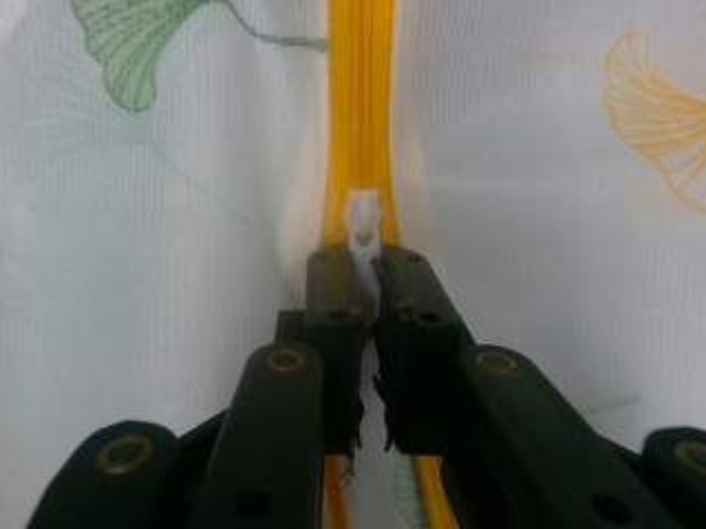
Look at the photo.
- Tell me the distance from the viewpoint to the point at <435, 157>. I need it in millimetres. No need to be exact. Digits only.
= 122
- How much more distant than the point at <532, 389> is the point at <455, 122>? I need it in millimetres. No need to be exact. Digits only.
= 57
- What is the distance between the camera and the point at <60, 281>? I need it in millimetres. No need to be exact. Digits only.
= 107
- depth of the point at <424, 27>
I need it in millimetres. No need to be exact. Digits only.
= 116
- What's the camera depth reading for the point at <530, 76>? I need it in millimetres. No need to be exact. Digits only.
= 122
